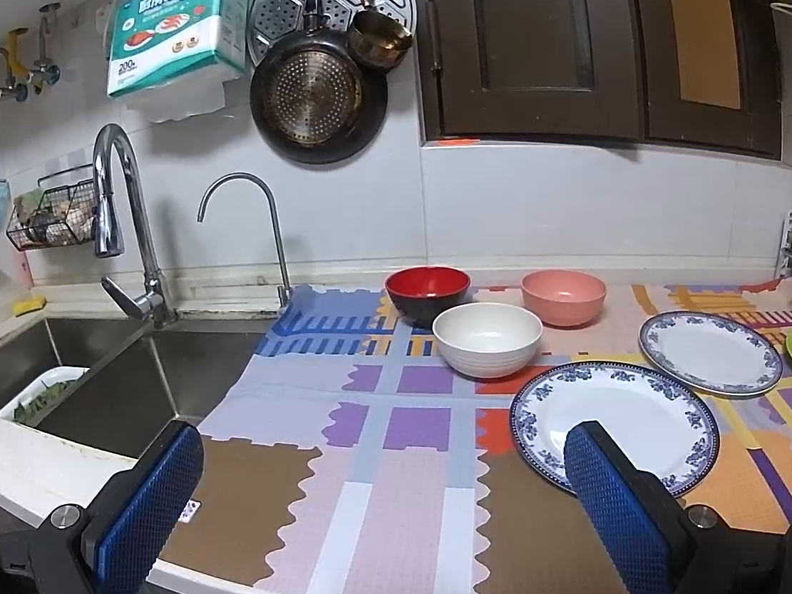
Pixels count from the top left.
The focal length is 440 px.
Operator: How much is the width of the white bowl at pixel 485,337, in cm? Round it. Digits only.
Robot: 12
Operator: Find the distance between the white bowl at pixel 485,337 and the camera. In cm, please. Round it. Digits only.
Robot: 52
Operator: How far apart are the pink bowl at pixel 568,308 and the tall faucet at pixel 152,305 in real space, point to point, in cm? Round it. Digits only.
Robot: 65
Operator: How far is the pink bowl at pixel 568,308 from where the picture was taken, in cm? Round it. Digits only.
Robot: 52
